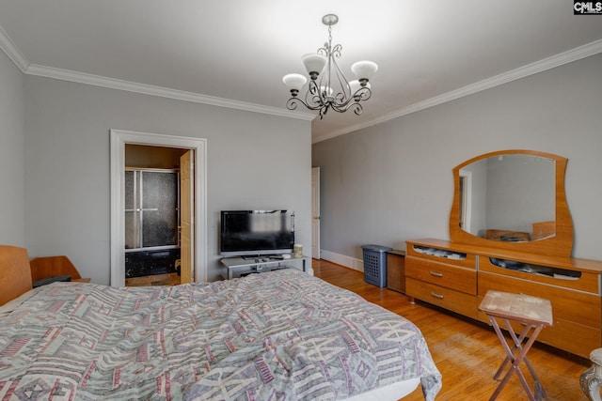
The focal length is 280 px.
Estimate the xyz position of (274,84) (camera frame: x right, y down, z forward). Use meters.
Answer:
(-0.31, -1.37, 3.34)

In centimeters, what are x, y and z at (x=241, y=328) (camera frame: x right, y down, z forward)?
(-32, 69, 153)

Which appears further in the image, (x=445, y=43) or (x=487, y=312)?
(x=445, y=43)

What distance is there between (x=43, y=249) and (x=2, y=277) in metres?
1.54

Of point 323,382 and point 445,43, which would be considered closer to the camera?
point 323,382

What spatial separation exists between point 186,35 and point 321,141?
4195 millimetres

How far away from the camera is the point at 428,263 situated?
3.49 metres

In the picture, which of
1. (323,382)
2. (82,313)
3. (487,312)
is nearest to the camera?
(323,382)

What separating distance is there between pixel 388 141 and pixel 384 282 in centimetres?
224

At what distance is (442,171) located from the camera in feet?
12.7

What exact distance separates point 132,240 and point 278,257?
9.85 feet

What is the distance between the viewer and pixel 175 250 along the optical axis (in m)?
5.38

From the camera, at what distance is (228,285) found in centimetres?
225

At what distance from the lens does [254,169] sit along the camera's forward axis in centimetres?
410

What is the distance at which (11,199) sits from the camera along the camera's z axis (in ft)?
8.53

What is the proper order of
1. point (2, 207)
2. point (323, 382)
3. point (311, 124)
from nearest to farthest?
point (323, 382), point (2, 207), point (311, 124)

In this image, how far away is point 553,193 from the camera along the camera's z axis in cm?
281

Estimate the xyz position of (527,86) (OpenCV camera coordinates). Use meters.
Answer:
(2.39, -1.20, 3.01)

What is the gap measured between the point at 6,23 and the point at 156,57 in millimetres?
1035

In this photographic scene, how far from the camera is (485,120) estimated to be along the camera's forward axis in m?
3.36

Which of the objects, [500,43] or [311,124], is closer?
[500,43]

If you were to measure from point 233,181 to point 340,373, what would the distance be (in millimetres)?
3089

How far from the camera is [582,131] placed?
264 centimetres
